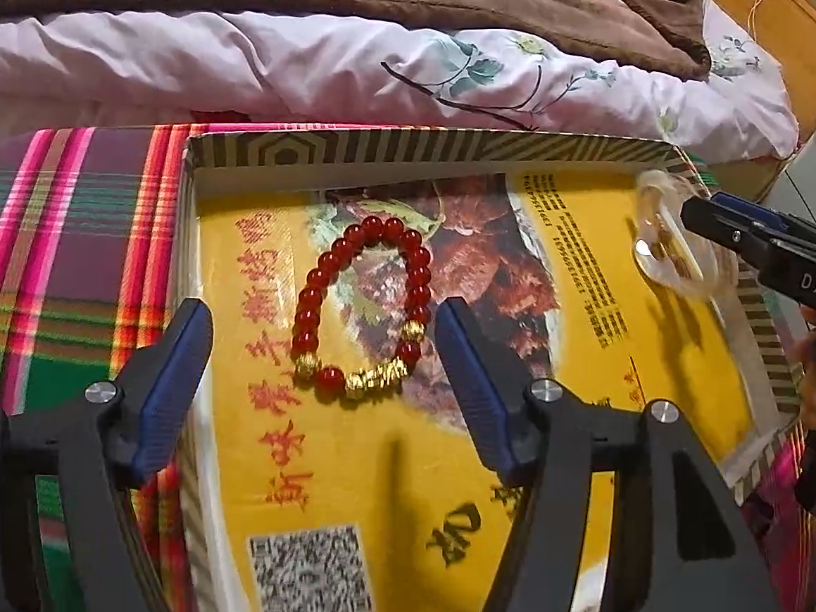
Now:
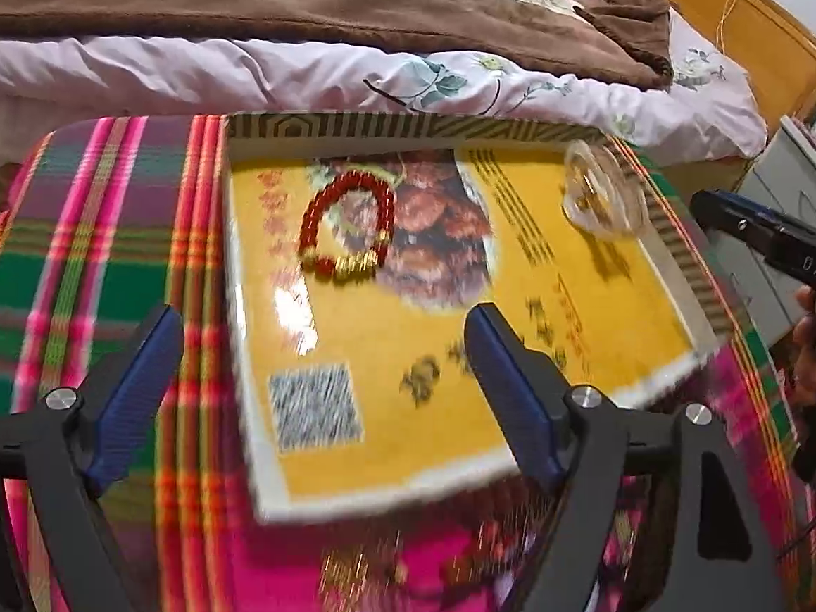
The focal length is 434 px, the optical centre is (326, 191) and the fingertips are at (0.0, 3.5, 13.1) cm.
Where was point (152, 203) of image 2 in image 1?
[92, 264]
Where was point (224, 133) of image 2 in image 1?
[190, 160]
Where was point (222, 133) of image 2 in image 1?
[187, 159]
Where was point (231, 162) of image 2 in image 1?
[199, 200]
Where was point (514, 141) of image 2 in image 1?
[578, 162]
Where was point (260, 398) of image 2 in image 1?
[238, 565]
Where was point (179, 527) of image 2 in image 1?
out of view
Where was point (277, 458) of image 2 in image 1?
out of view
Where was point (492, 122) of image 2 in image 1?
[555, 139]
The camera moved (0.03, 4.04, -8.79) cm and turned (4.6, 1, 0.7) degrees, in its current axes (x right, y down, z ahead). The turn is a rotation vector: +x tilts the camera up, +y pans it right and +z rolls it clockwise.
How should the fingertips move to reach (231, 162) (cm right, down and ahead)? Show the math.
Same point in image 1: (199, 200)
Lens distortion: small
With the camera's turn undone = (199, 200) rotated by (-4.6, -1, -0.7) degrees = (190, 237)
Shift in y = 237 - 162 = 75 px
Pixels from centre = 237 - 191 = 46 px
Depth = (focal length * move down - pixels from centre * move ahead) / shift = (434 * 4.04 - 46 * (-8.79)) / 75 = (1753.36 - (-404.34)) / 75 = 2157.7 / 75 = 28.8 cm
Right of the camera: about -6.5 cm
Down from the camera: about -2.0 cm
From the fingertips = (right, down, depth) - fingertips = (-6.5, -2.0, 28.8) - (0.0, 3.5, 13.1) = (-6.5, -5.5, 15.7) cm
Is that point where the fingertips would close? no
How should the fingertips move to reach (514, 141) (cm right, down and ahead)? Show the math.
Same point in image 1: (578, 162)
Lens distortion: too large to triangulate
Estimated depth: about 33.2 cm
Right of the camera: about 15.4 cm
Down from the camera: about -4.1 cm
From the fingertips = (right, down, depth) - fingertips = (15.4, -4.1, 33.2) - (0.0, 3.5, 13.1) = (15.4, -7.6, 20.1) cm
Is that point where the fingertips would close? no
